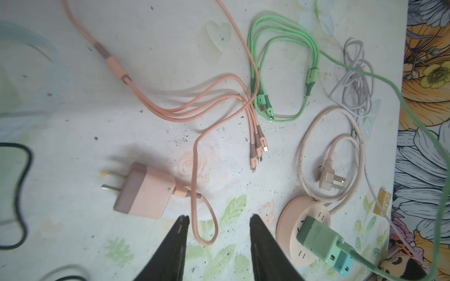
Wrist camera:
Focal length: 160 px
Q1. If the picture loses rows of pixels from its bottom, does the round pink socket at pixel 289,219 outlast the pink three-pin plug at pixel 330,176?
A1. no

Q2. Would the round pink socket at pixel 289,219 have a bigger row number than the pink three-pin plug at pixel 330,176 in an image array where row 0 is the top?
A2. yes

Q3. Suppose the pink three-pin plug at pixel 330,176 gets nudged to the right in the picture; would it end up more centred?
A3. no

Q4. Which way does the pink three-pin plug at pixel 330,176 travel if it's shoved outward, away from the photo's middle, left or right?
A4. right

